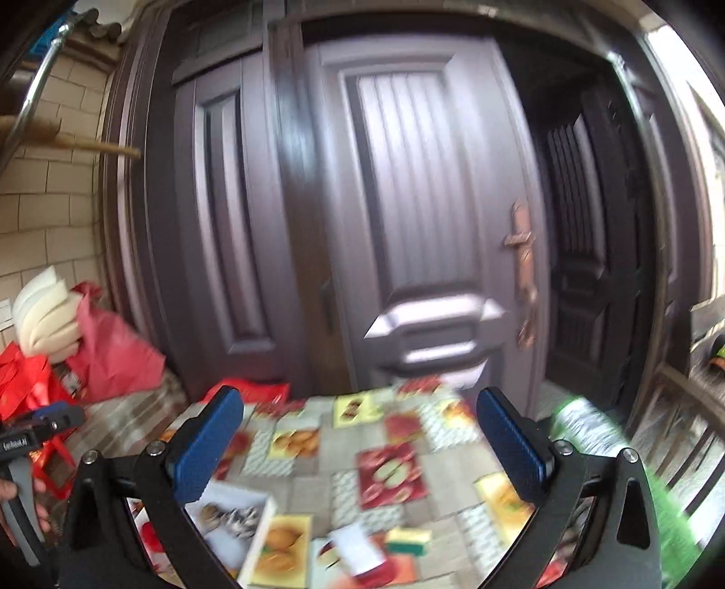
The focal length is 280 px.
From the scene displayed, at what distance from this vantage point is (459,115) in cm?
77.5

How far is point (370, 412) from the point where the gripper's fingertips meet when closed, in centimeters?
59.3

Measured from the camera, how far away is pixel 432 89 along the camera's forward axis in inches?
29.70

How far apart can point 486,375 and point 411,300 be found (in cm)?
44.1

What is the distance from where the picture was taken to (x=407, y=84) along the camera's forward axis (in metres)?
0.753

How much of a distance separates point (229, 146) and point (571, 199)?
5.961ft

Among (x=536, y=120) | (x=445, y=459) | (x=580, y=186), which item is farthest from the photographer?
(x=536, y=120)

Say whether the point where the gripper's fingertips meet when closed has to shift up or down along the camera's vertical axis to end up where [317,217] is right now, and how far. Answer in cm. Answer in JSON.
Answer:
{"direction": "up", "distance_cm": 28.7}

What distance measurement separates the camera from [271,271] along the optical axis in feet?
3.003

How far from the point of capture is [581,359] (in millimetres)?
1386

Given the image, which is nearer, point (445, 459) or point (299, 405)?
point (445, 459)

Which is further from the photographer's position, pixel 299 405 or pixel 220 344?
pixel 220 344

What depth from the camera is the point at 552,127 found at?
1.150 m

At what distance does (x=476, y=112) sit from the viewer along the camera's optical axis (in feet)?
2.520

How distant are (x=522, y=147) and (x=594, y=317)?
1155 mm

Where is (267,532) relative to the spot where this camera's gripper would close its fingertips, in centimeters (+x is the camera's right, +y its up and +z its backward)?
(-15.8, -34.6, -20.7)

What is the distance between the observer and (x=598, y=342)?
4.059ft

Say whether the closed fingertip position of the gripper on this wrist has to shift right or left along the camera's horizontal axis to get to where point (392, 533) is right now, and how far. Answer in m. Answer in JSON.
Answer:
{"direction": "right", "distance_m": 0.045}

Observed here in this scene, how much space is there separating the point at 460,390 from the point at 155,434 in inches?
43.35

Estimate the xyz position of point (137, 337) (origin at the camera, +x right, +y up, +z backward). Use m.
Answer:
(-0.702, -0.097, -0.673)

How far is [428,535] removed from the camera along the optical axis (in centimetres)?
28.6

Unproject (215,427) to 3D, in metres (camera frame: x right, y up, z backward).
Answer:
(-0.051, -0.043, -0.083)

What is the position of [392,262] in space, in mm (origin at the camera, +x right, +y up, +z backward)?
(107, 147, -915)

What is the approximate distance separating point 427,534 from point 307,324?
652 mm

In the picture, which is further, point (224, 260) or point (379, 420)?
point (224, 260)

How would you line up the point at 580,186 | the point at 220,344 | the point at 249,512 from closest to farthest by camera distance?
1. the point at 249,512
2. the point at 220,344
3. the point at 580,186

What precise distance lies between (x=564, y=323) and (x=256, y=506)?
1.956m
